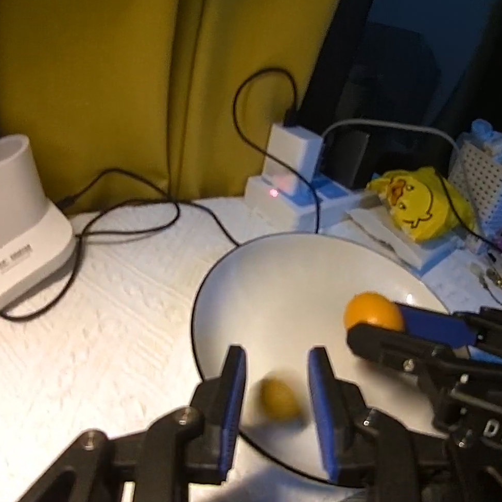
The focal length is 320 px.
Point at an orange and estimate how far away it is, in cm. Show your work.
Pixel: (372, 310)
Edges: (344, 311), (399, 311)
Size in the image = 399 - 344 = 55 px
True size: about 3.1 cm
Depth = focal length * true size / size in the image = 320 * 3.1 / 55 = 18.0 cm
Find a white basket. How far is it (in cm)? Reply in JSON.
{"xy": [490, 183], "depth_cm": 33.6}
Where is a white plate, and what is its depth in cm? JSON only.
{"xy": [277, 281], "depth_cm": 21.4}
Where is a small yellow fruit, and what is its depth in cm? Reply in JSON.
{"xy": [278, 398], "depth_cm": 14.1}
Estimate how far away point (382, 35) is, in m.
0.34
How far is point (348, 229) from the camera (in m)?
0.31
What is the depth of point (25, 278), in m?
0.15
